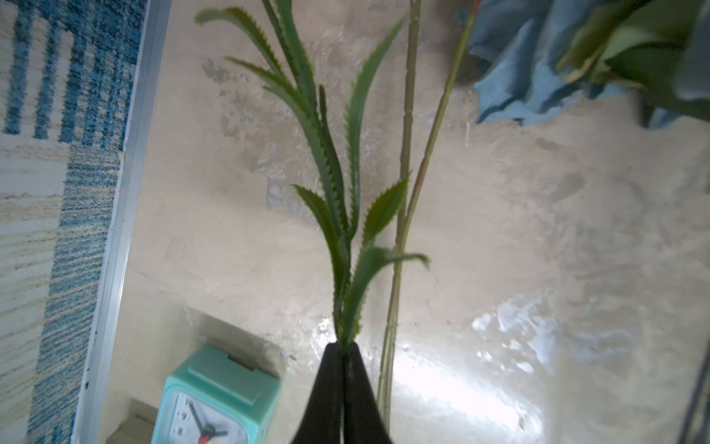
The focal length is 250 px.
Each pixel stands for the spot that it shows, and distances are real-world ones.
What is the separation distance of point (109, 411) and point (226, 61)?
0.808ft

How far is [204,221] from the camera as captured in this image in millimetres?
159

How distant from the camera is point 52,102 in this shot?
0.165m

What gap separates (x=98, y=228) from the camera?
0.720ft

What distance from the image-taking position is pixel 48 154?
0.172 metres

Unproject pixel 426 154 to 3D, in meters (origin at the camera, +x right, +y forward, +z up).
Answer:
(0.046, 0.135, 0.031)

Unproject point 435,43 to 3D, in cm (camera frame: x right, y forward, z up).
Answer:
(4.9, 12.9, 8.3)

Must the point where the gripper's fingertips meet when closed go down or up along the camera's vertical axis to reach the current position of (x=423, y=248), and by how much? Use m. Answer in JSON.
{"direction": "up", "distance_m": 0.033}

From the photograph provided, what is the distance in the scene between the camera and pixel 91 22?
0.566 ft

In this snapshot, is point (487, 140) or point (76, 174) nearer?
point (487, 140)

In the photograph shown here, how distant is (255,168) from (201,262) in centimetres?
6.9

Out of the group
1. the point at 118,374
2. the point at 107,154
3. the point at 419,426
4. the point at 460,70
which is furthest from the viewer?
the point at 107,154

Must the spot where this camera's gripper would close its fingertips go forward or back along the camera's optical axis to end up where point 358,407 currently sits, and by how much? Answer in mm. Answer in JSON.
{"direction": "back", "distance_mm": 31}

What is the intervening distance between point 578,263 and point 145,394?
0.284 m

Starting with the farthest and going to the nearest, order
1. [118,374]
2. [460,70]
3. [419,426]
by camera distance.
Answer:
1. [118,374]
2. [419,426]
3. [460,70]

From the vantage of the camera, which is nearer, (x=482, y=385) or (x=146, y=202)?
(x=482, y=385)

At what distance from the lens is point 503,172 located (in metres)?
0.130

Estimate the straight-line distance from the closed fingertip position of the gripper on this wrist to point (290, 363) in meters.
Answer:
0.081

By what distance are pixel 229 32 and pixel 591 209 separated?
8.50 inches

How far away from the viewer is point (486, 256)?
0.135 m

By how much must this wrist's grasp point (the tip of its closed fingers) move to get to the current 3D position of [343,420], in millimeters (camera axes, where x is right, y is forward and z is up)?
(1, -25, -3)

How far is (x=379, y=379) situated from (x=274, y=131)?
0.153m

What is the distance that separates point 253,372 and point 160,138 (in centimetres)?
15.1

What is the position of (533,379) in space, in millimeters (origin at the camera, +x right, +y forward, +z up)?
(107, 137, -85)

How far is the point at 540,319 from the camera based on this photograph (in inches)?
5.27

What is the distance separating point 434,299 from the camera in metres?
0.141

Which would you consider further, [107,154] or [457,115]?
[107,154]
